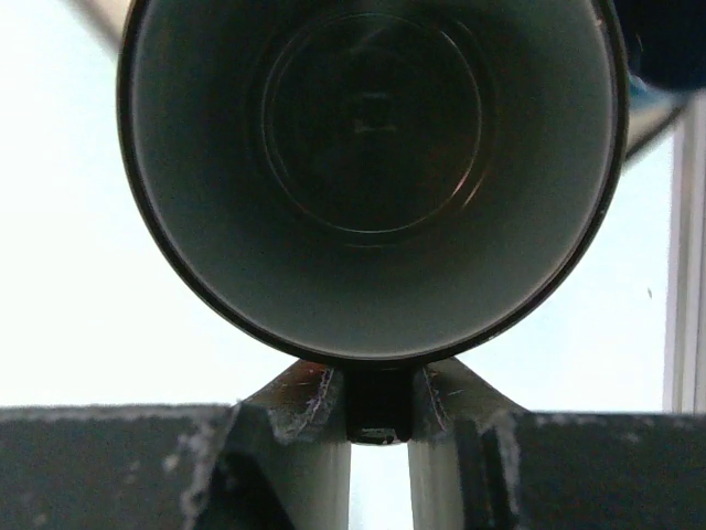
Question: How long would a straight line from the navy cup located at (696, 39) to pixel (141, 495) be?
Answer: 0.302 m.

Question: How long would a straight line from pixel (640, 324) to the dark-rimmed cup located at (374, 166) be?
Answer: 0.263 m.

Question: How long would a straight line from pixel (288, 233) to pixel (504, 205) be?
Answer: 0.055 m.

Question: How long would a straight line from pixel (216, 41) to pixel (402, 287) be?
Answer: 0.068 m.

